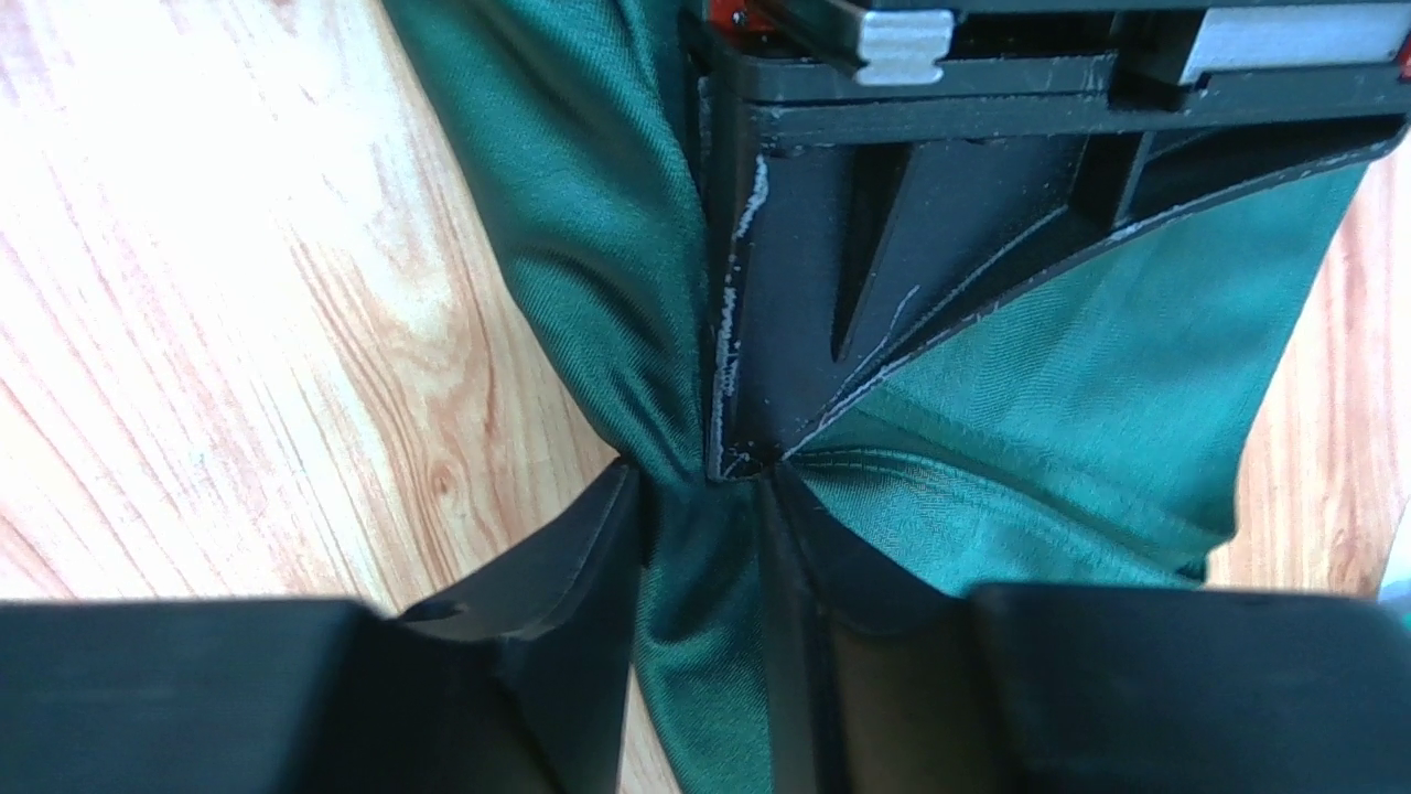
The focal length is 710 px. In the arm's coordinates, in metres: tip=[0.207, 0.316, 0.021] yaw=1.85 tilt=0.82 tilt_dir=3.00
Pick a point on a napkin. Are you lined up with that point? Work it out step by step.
Napkin: at (1059, 414)
Where the gripper would land if it went straight down: (693, 476)
Offset right in the picture ~ 0.112 m
Offset up in the picture ~ 0.003 m
Picture right, in the arm's axes = (cos(yaw), sin(yaw)) = (cos(1.85), sin(1.85)) = (-0.276, 0.961)
Picture up, in the arm's axes = (-sin(yaw), cos(yaw)) = (-0.961, -0.276)
Move = offset right * picture right + offset up * picture up = 0.112 * (-0.276, 0.961) + 0.003 * (-0.961, -0.276) = (-0.034, 0.107) m
New position = tip + move = (0.207, 0.316) + (-0.034, 0.107) = (0.173, 0.423) m
Length of the move = sqrt((-0.034)**2 + 0.107**2) = 0.112 m
Lined up (within 0.02 m)? 0.112 >= 0.02, so no
